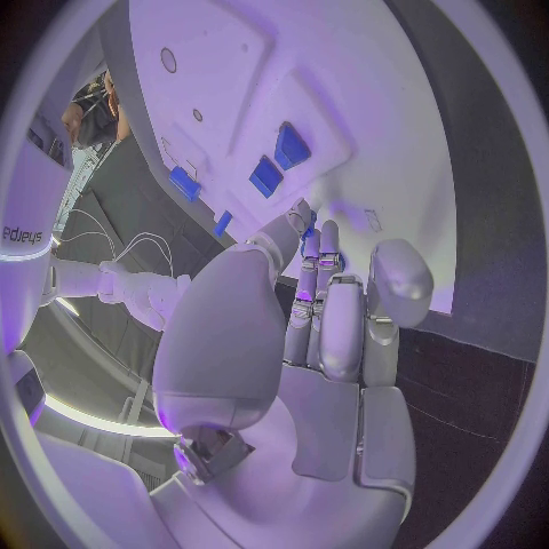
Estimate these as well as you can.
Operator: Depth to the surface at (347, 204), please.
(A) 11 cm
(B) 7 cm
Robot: A
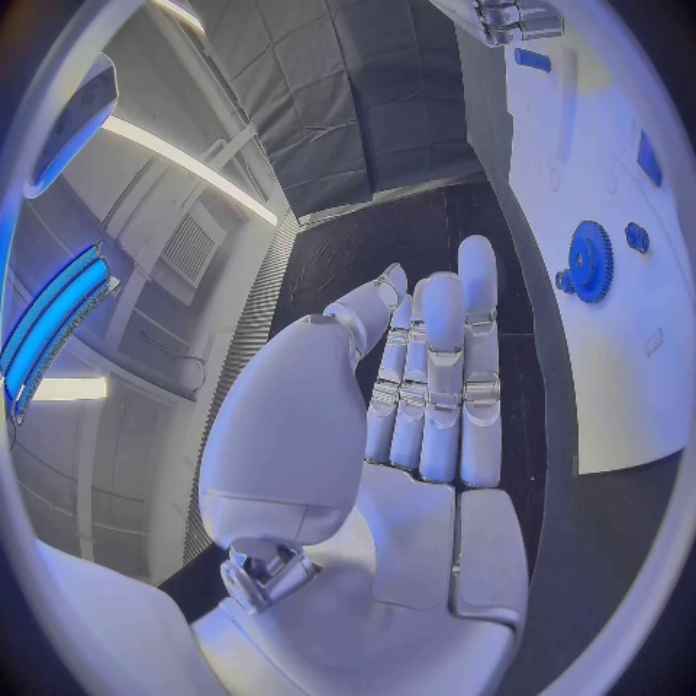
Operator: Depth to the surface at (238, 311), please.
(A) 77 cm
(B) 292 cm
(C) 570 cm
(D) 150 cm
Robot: D
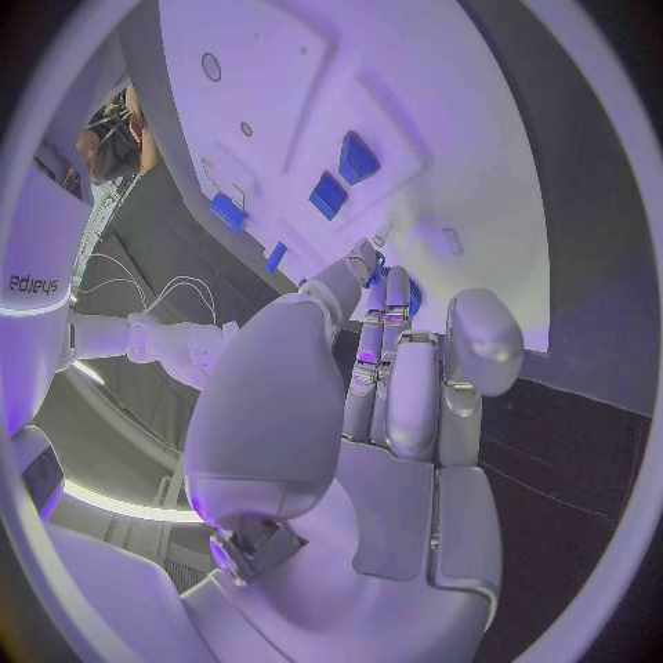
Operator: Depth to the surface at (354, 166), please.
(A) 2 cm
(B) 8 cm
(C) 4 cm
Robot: B
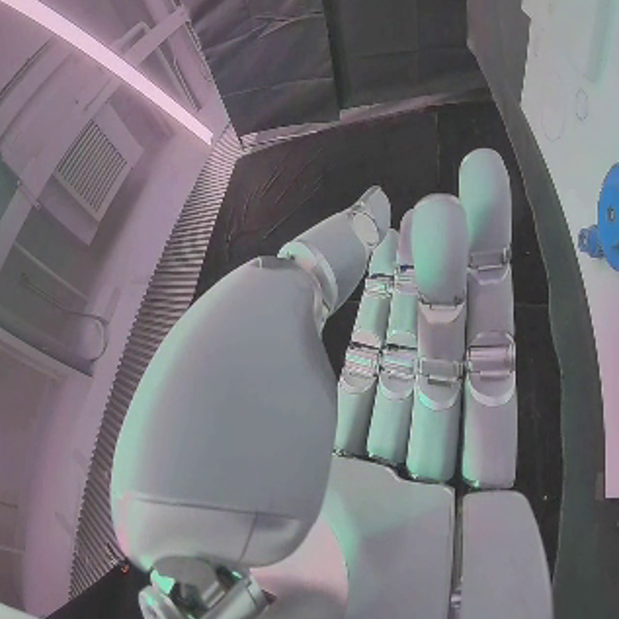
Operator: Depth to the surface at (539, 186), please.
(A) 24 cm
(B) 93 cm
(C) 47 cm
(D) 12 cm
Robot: A
